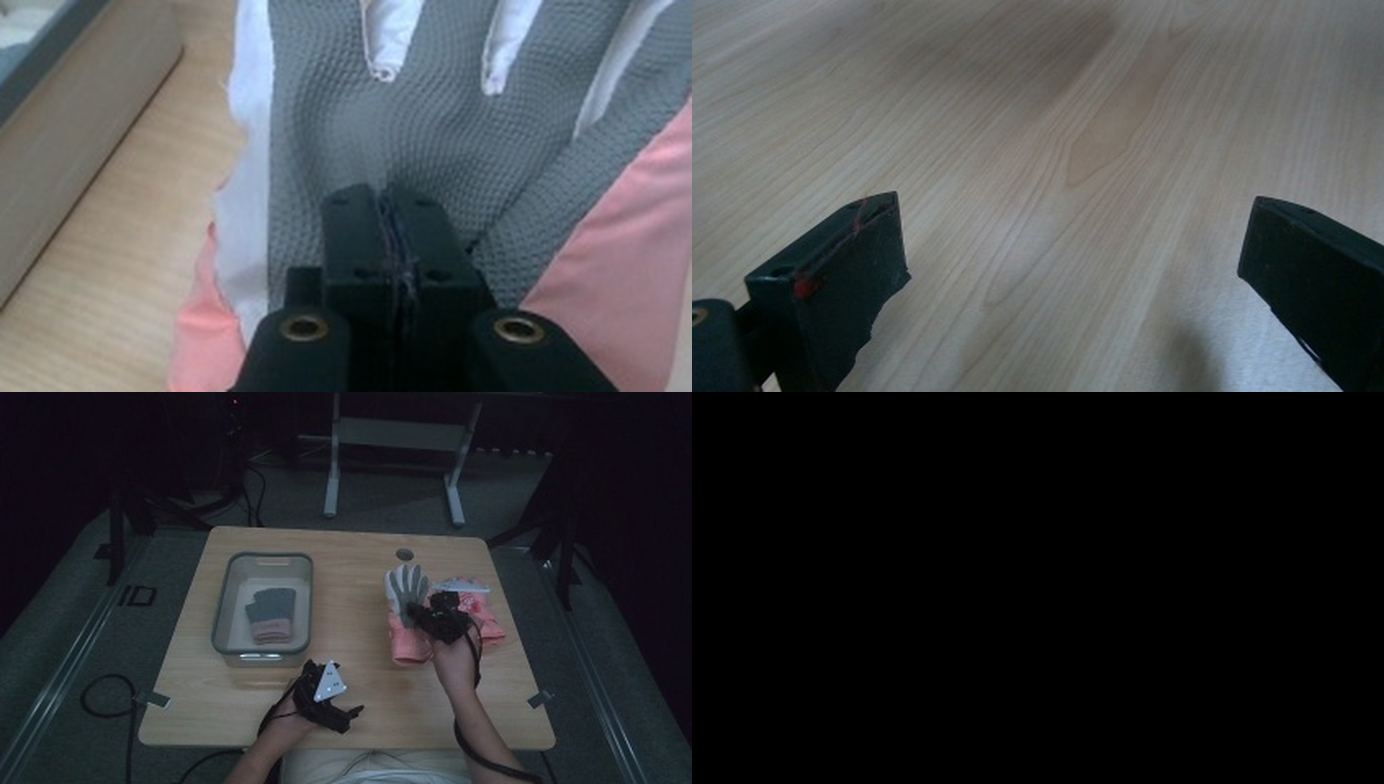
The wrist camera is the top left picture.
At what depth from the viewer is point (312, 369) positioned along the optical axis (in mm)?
63

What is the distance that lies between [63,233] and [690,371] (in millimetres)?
294

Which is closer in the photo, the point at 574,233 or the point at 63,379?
the point at 574,233

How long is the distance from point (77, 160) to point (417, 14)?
0.755ft

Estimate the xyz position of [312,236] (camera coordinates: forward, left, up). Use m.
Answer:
(0.116, 0.007, -0.008)

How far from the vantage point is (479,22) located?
0.426 feet

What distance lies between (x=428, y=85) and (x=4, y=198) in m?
0.220

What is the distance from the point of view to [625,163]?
0.371 ft

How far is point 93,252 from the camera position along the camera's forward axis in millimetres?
293

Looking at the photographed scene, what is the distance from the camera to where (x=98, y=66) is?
298 millimetres

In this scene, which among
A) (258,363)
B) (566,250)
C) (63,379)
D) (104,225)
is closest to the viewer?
(258,363)

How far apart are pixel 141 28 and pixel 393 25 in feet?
0.761

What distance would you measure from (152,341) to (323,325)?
8.41 inches

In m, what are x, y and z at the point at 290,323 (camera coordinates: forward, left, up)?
(0.072, 0.007, -0.016)

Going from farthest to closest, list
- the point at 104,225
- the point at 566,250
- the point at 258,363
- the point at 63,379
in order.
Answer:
the point at 104,225 → the point at 63,379 → the point at 566,250 → the point at 258,363

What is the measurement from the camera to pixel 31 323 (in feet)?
0.896

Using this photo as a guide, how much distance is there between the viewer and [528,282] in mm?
114

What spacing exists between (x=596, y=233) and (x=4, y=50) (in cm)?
37.9

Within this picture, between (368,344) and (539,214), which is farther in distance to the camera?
(539,214)

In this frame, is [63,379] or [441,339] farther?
[63,379]

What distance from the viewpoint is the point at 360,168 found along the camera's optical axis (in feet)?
0.419

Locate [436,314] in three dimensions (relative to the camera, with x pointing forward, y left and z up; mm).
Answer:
(77, -12, -16)

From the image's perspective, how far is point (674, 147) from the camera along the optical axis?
11.2 cm
